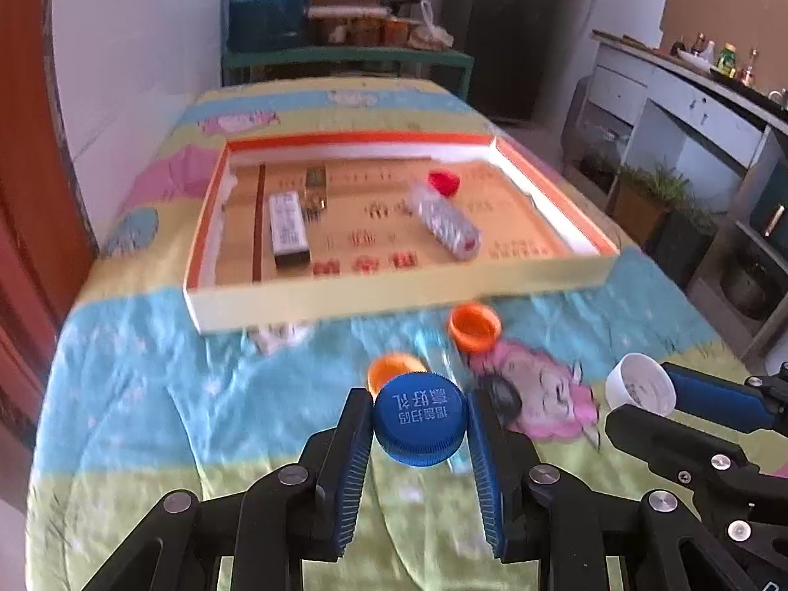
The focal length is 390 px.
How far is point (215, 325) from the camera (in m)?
0.20
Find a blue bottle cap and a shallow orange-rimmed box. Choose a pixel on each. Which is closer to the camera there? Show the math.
Blue bottle cap: pixel (421, 417), depth: about 11.4 cm
Shallow orange-rimmed box: pixel (297, 297), depth: about 20.8 cm
Comparison: 11.4 < 20.8
Closer: blue bottle cap
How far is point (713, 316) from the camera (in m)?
1.06
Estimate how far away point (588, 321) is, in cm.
26.2
